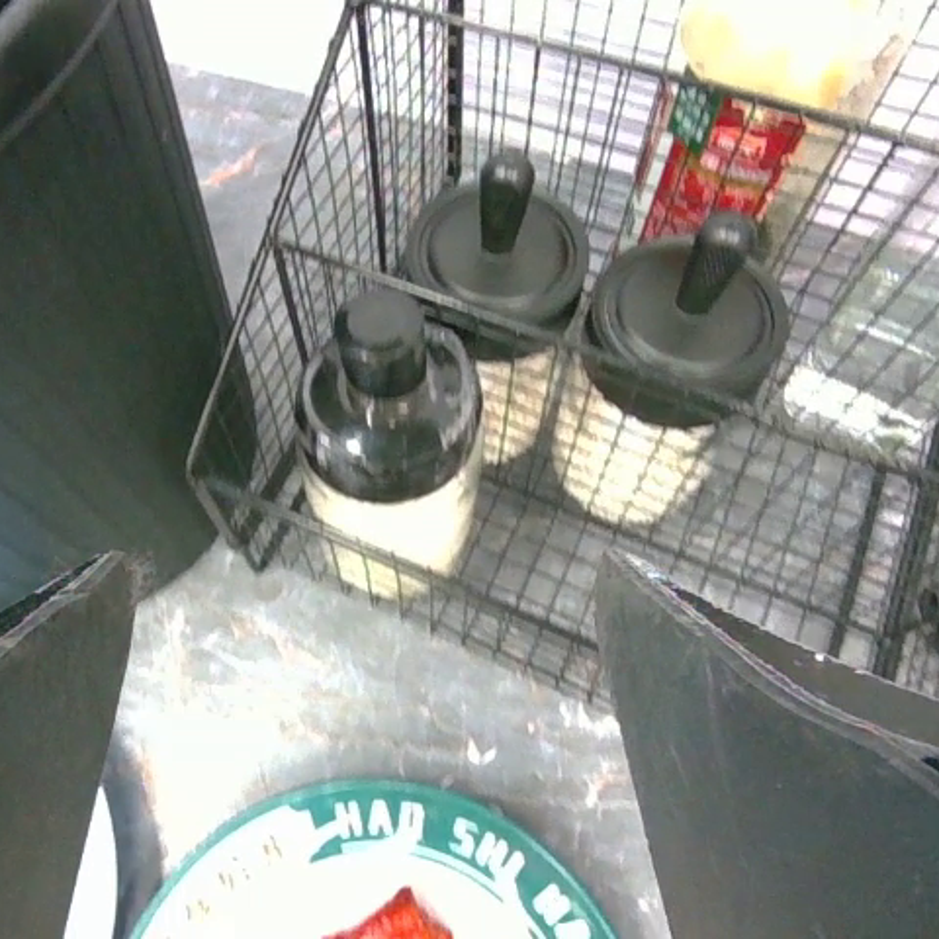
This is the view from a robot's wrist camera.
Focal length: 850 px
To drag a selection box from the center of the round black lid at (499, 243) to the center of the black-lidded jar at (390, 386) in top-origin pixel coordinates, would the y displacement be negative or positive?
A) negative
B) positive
B)
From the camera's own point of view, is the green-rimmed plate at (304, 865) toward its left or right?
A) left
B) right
A)
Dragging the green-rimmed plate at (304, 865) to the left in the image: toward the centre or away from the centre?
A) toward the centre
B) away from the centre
B)
